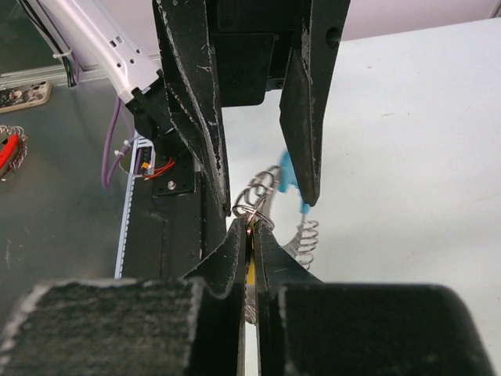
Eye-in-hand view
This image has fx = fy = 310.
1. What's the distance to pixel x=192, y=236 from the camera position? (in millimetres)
Approx. 463 millimetres.
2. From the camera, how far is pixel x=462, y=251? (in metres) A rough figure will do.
Approx. 0.41 metres.
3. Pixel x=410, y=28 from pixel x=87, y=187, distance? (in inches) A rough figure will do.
Approx. 31 inches.
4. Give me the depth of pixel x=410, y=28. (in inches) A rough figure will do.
Approx. 29 inches.
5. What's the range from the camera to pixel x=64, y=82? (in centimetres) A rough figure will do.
Approx. 71 centimetres.
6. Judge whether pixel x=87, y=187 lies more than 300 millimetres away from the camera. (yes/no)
Yes.
